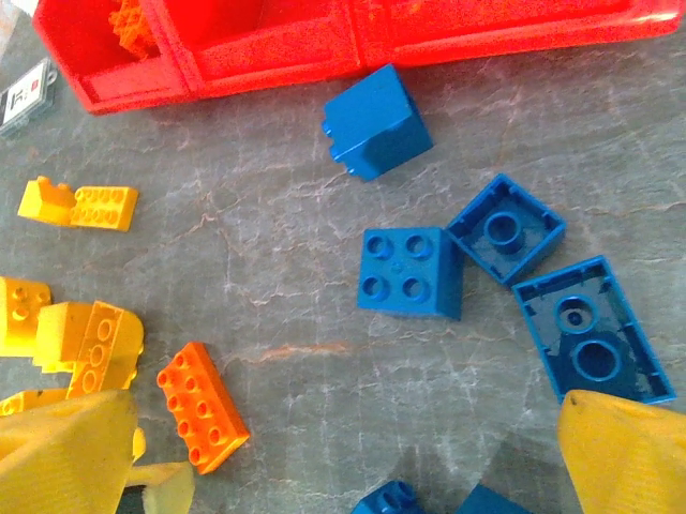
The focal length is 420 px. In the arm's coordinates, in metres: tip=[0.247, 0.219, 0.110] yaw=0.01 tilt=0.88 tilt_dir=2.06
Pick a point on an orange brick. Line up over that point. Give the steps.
Orange brick: pixel (202, 407)
Where the gripper would land: (461, 396)
Gap right in the picture ≈ -0.135 m
Gap up in the picture ≈ -0.007 m
Picture right, in the arm's axes = (cos(yaw), sin(yaw)) = (cos(0.01), sin(0.01)) = (1.000, 0.010)
Picture up, in the arm's axes = (-sin(yaw), cos(yaw)) = (-0.010, 1.000)
Move = gap right · picture right + gap up · picture up = -0.135 · (1.000, 0.010) + (-0.007) · (-0.010, 1.000) = (-0.135, -0.008) m
New position = tip + move = (0.247, 0.219) + (-0.135, -0.008) = (0.112, 0.211) m
Distance to move = √((-0.135)² + (-0.008)²) = 0.135 m
Already lined up (within 0.02 m)? 0.135 ≥ 0.02, so no
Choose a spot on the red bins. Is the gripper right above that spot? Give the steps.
Red bins: pixel (268, 48)
Where the gripper would land: (461, 396)
Gap right in the picture ≈ -0.075 m
Gap up in the picture ≈ 0.175 m
Picture right, in the arm's axes = (cos(yaw), sin(yaw)) = (cos(0.01), sin(0.01)) = (1.000, 0.010)
Picture up, in the arm's axes = (-sin(yaw), cos(yaw)) = (-0.010, 1.000)
Move = gap right · picture right + gap up · picture up = -0.075 · (1.000, 0.010) + 0.175 · (-0.010, 1.000) = (-0.077, 0.174) m
New position = tip + move = (0.247, 0.219) + (-0.077, 0.174) = (0.170, 0.393) m
Distance to move = √((-0.077)² + 0.174²) = 0.190 m
Lined up (within 0.02 m)? 0.190 ≥ 0.02, so no
